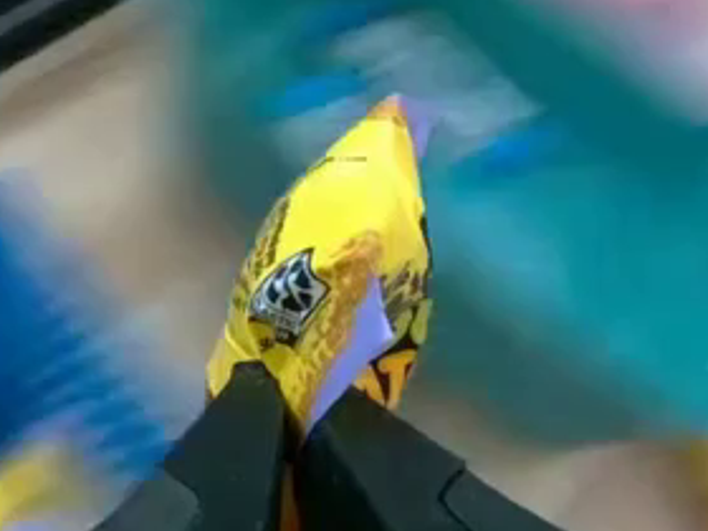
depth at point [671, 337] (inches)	11.5
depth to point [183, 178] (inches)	10.6
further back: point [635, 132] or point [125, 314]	point [635, 132]
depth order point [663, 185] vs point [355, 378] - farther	point [663, 185]
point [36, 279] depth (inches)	7.1
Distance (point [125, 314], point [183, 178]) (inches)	2.1
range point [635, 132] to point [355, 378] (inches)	9.7
